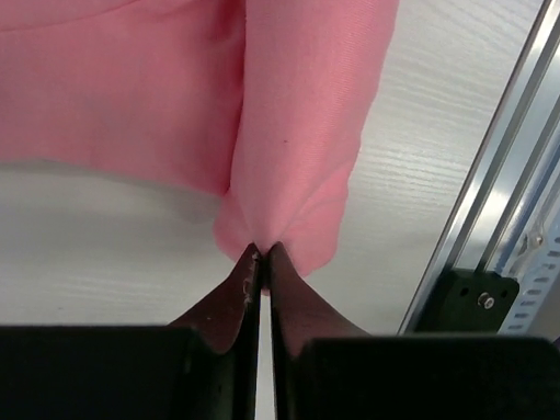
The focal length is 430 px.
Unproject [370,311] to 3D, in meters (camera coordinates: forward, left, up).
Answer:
(0.270, -0.056, -0.063)

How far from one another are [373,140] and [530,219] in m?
0.145

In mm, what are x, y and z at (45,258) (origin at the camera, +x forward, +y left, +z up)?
(177, 99, -20)

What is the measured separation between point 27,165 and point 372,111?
153mm

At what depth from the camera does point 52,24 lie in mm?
134

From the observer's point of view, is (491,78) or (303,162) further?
(491,78)

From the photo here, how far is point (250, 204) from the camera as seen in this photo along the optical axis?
0.154 meters

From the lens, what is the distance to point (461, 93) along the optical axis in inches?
8.96

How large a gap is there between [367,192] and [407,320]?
106 millimetres

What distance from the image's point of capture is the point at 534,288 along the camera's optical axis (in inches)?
12.74

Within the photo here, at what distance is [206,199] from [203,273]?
0.040 meters

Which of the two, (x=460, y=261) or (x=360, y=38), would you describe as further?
(x=460, y=261)

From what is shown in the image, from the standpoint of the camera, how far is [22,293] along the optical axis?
0.179m

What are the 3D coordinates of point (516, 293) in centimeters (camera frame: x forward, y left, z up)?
(30.2, -16.4, -5.8)

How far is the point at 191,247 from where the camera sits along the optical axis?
20.2 cm

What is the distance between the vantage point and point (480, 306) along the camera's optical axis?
0.292 m

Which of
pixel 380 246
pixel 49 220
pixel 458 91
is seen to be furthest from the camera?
pixel 380 246

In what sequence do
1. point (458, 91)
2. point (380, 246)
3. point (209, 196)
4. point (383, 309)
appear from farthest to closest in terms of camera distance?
point (383, 309), point (380, 246), point (458, 91), point (209, 196)

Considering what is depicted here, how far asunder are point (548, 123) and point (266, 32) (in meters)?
0.206

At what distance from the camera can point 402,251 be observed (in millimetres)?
259

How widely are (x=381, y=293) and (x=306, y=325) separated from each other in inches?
7.71

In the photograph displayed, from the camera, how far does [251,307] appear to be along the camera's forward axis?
0.092 metres
